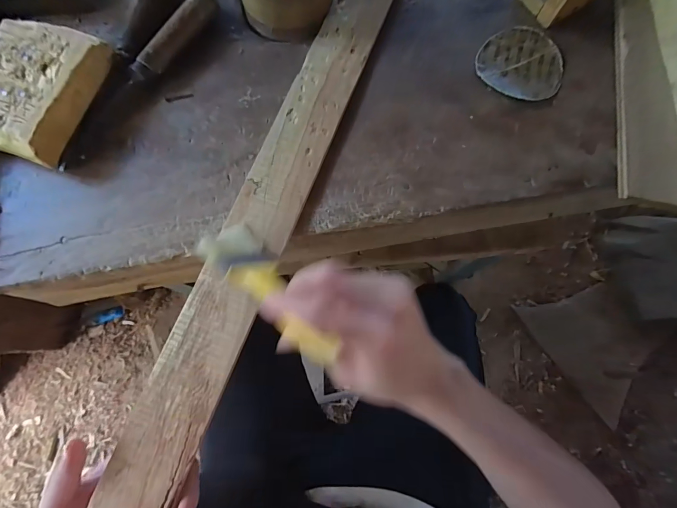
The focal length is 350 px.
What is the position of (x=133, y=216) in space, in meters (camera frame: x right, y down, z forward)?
(-0.200, -0.037, 0.346)

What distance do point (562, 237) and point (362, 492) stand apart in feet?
3.431

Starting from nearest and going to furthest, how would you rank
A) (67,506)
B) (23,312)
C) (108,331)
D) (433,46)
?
(67,506), (433,46), (23,312), (108,331)

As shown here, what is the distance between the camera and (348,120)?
1.230ft

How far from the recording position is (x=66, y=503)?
10.87 inches

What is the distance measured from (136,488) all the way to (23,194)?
0.959 ft

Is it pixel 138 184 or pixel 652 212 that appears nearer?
pixel 138 184

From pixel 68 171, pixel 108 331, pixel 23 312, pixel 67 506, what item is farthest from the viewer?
pixel 108 331

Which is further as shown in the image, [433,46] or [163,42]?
[433,46]

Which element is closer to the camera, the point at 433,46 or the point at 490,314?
the point at 433,46

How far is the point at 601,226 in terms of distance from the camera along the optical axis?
3.733 ft

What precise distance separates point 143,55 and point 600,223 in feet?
4.268

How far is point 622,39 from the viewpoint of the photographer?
39.0 cm

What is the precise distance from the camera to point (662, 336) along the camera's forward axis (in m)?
1.020

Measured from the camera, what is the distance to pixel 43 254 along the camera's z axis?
333 millimetres

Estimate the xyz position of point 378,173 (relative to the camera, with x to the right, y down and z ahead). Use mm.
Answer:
(40, -82, 360)

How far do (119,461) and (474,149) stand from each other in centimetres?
42.9

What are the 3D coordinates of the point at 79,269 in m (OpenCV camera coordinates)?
(-0.243, 0.015, 0.331)

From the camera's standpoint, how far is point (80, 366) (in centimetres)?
105.5

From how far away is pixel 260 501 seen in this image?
38.9 cm

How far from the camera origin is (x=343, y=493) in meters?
0.414

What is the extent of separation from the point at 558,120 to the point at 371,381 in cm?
34.0

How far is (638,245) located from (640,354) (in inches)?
14.01
